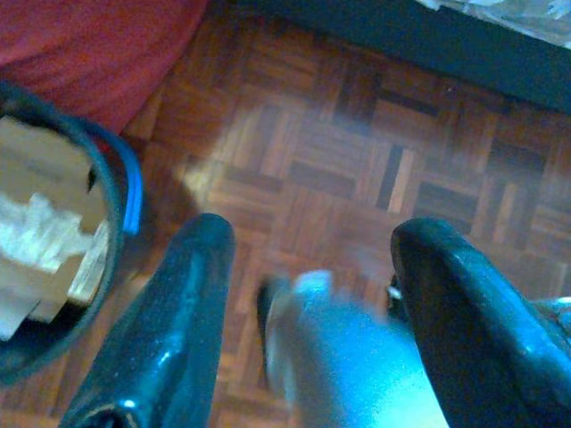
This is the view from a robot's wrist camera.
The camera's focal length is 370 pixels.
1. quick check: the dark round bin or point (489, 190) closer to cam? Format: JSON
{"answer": "dark round bin"}
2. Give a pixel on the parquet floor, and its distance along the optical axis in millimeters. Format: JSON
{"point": [340, 152], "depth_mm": 677}
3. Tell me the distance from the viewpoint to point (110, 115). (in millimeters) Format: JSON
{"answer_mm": 515}
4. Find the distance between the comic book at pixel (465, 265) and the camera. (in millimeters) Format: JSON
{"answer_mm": null}
